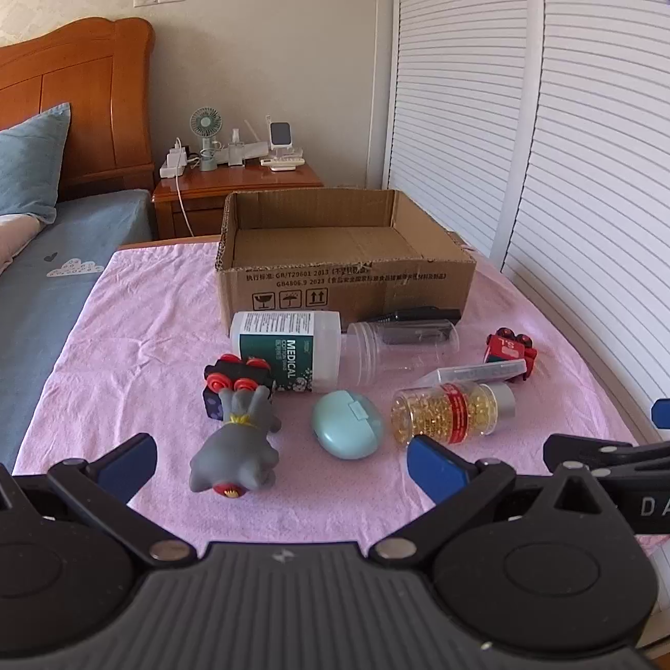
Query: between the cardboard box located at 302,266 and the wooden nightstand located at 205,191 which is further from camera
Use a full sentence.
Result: Of the cardboard box located at 302,266 and the wooden nightstand located at 205,191, the more remote from the camera is the wooden nightstand.
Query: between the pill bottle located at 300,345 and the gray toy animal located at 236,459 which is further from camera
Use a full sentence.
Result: Of the pill bottle located at 300,345 and the gray toy animal located at 236,459, the more remote from the camera is the pill bottle.
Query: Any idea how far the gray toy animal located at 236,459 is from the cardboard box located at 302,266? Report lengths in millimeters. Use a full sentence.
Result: The straight-line distance between the gray toy animal located at 236,459 and the cardboard box located at 302,266 is 179 mm.
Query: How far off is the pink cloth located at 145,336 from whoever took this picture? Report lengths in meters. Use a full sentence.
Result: The pink cloth located at 145,336 has a depth from the camera of 0.382 m.
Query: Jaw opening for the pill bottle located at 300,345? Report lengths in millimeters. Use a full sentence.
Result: The width across the pill bottle located at 300,345 works out to 81 mm.
